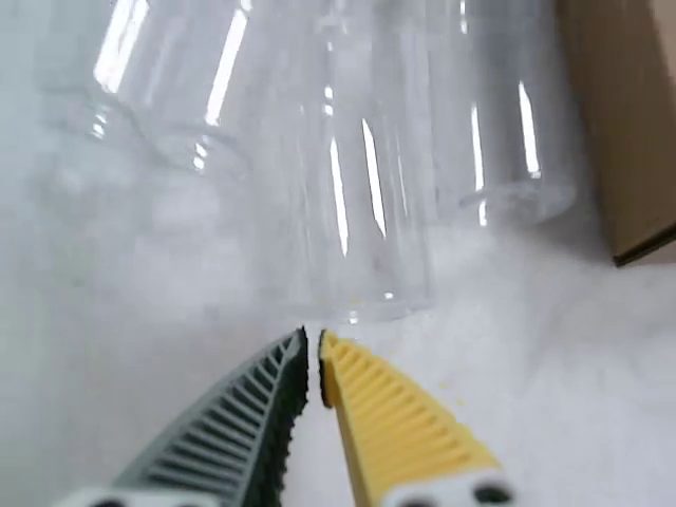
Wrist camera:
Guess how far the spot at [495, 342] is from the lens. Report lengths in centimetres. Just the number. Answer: 16.0
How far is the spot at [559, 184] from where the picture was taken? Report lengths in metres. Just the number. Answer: 0.168
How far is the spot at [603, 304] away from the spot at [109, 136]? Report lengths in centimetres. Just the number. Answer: 20.1
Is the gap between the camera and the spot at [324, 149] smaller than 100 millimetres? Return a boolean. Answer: false
